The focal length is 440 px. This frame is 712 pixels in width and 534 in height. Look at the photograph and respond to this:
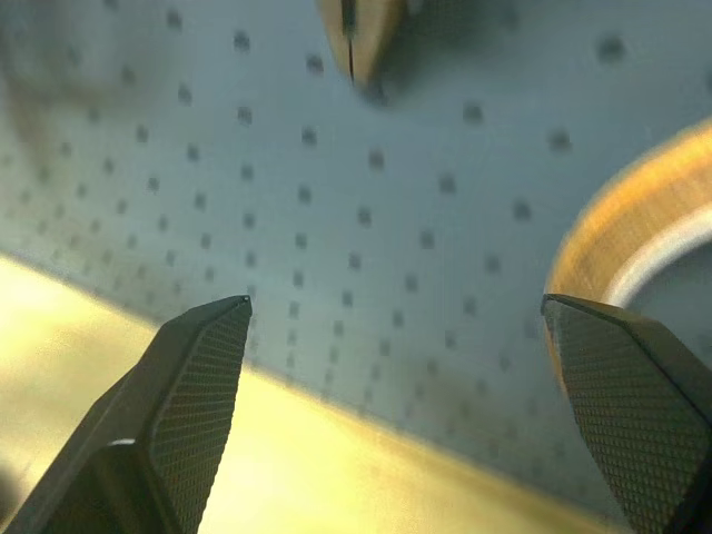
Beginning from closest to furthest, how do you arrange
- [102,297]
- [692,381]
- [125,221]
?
[692,381]
[125,221]
[102,297]

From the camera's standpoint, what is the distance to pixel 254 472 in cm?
23.3

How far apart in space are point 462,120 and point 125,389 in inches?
4.31

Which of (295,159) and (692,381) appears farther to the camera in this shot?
(295,159)

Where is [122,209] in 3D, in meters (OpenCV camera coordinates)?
(-0.110, -0.028, 0.211)

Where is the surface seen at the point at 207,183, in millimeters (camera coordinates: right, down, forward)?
(-59, -35, 180)

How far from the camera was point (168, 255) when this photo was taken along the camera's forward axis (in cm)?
22.3

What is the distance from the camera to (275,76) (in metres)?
0.14

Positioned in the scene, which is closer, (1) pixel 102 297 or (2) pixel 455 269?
(2) pixel 455 269

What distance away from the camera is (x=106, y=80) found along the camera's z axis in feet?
0.54

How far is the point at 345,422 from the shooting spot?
259 mm

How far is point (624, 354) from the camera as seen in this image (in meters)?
0.07

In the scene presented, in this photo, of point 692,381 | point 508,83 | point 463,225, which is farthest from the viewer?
point 463,225

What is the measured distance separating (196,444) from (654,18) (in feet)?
0.43

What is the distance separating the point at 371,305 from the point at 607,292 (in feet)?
0.32

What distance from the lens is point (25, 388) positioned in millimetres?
247

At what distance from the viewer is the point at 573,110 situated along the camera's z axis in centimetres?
11.6

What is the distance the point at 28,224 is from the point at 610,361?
29.2 cm

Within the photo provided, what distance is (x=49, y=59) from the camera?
0.17m

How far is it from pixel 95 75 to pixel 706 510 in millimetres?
208

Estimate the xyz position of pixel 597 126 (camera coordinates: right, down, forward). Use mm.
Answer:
(66, -38, 115)

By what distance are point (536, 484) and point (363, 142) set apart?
8.38 inches

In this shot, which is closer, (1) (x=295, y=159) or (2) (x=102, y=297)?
(1) (x=295, y=159)
